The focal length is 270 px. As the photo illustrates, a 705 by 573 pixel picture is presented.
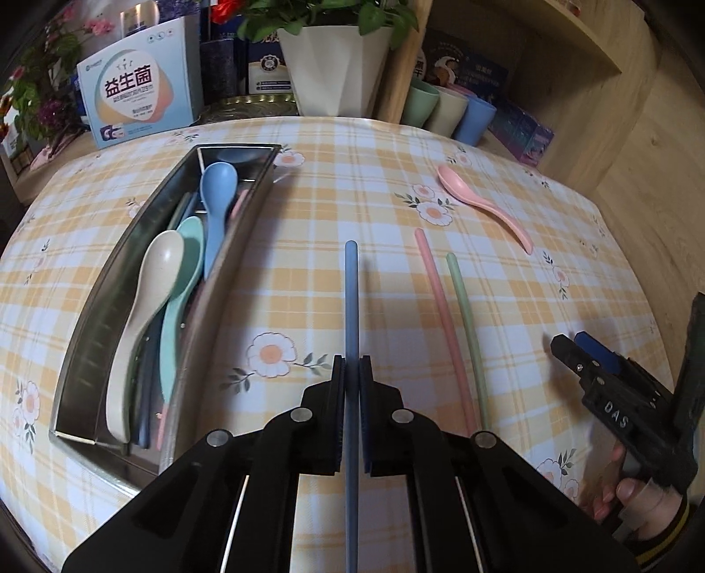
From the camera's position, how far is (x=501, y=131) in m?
0.529

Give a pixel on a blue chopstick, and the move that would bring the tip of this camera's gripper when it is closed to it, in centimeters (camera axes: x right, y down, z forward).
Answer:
(351,309), offset (0.1, -2.6, 1.2)

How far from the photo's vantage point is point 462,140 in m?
0.449

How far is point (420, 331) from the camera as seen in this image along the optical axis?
184 millimetres

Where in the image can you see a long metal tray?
(88,318)

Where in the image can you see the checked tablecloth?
(353, 176)

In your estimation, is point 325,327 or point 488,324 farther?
point 488,324

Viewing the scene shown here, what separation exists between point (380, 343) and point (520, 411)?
0.120 metres

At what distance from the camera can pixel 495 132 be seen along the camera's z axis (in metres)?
0.553

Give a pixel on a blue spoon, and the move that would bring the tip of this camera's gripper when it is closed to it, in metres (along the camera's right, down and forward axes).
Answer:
[216,207], offset (-0.113, -0.107, 0.071)

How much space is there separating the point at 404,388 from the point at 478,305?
0.098 meters

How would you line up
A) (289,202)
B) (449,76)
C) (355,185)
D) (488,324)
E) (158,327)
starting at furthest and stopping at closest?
(449,76)
(355,185)
(289,202)
(488,324)
(158,327)

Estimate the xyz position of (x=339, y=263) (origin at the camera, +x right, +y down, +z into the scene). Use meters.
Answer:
(-0.009, -0.022, 0.206)

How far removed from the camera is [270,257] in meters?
0.200

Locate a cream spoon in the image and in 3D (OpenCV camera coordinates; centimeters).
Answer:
[146,309], at (-13.0, 1.0, 13.7)

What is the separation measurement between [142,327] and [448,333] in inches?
8.06

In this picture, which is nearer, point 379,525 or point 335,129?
point 379,525

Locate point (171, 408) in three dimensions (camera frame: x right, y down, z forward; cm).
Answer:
(-8.2, 5.3, 9.6)

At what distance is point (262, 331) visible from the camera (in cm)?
16.7

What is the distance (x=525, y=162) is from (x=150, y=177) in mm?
725

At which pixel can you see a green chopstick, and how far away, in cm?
[467,326], 19.1 cm

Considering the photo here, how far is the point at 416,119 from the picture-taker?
0.371m

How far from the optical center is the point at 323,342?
169 mm
